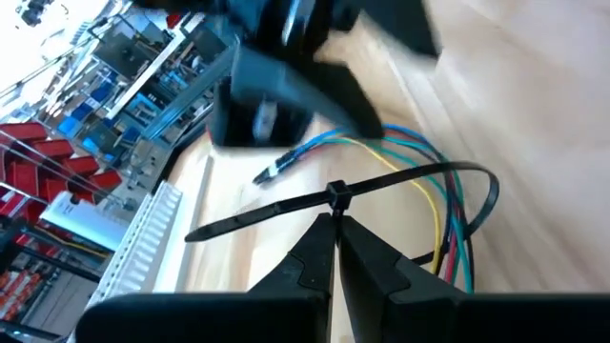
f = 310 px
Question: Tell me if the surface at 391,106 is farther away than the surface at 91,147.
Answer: no

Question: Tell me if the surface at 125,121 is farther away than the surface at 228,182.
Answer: yes

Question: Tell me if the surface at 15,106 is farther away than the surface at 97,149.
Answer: no

